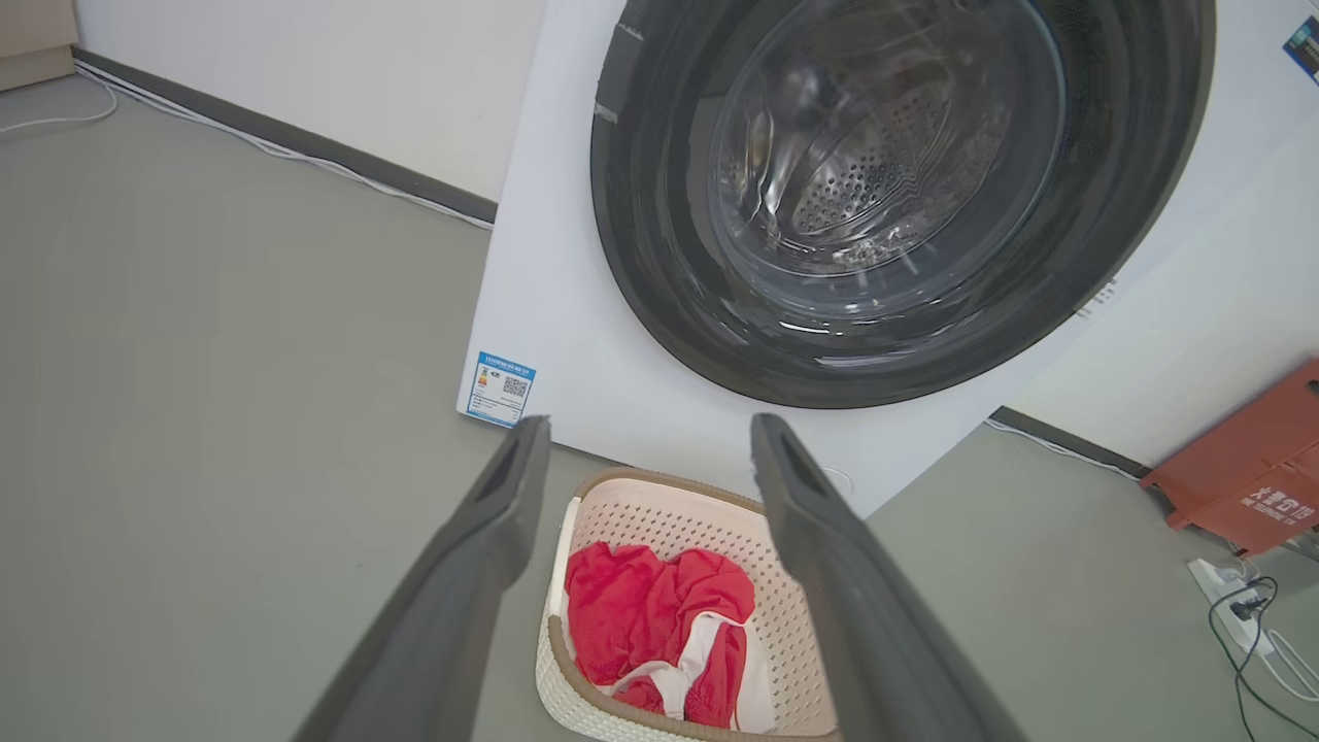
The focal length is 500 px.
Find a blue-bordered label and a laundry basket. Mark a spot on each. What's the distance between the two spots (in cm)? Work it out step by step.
Blue-bordered label: at (501, 382), depth ≈ 69.9 cm
Laundry basket: at (634, 506), depth ≈ 61.1 cm
Difference in the image plane ≈ 24.2 cm
Depth difference = 69.9 - 61.1 = 8.8 cm
Straight-line distance = √(difference in the image plane² + depth difference²) = √(24.2² + 8.8²) = 25.8 cm
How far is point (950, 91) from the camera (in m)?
0.441
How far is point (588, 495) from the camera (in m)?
0.535
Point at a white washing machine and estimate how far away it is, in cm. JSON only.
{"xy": [845, 192], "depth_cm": 51.3}
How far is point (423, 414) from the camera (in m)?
0.697
